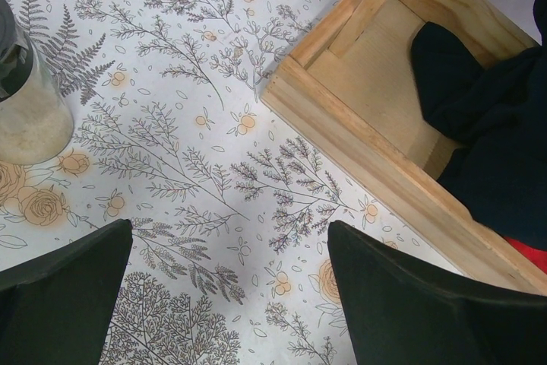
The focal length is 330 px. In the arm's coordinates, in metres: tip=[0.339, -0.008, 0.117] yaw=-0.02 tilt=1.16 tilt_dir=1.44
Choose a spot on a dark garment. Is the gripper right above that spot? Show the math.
Dark garment: pixel (490, 106)
Where the gripper would land: (197, 248)
Gap right in the image ≈ 0.258 m
Gap up in the image ≈ 0.128 m
Image right, in the arm's axes = (cos(yaw), sin(yaw)) = (cos(-0.02), sin(-0.02)) = (1.000, -0.020)
Image up, in the arm's axes = (-sin(yaw), cos(yaw)) = (0.020, 1.000)
Move = gap right · image right + gap up · image up = 0.258 · (1.000, -0.020) + 0.128 · (0.020, 1.000) = (0.261, 0.123) m
New position = tip + move = (0.339, -0.008) + (0.261, 0.123) = (0.600, 0.115) m
Length of the move = √(0.261² + 0.123²) = 0.289 m
Lined up (within 0.02 m)? 0.289 ≥ 0.02, so no
